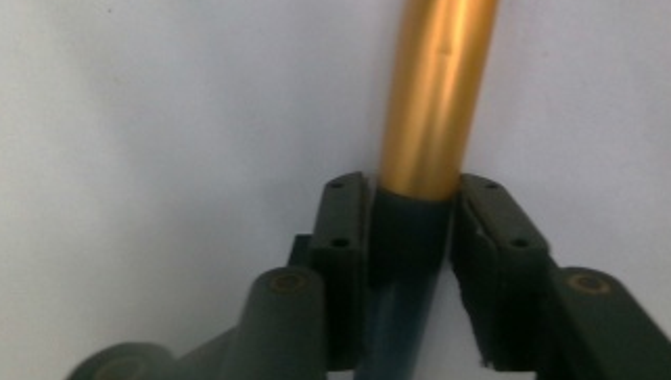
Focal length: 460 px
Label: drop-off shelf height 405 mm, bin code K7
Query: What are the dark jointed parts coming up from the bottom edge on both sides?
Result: They are the fingers of the gripper.
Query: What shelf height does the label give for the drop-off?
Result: The label gives a shelf height of 405 mm.
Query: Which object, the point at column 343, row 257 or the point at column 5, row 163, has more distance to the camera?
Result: The point at column 5, row 163
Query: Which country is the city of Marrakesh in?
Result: Morocco
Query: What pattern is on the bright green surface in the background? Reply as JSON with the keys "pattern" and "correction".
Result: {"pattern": null, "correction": "The background surface is not bright green; it is a plain pale grey or white."}
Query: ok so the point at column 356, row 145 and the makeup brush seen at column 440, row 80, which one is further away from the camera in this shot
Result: The point at column 356, row 145
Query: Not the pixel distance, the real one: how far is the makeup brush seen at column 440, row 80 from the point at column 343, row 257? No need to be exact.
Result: About 3 cm
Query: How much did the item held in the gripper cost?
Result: The photo can't show what the held item cost.
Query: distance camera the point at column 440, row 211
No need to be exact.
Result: About 8 cm
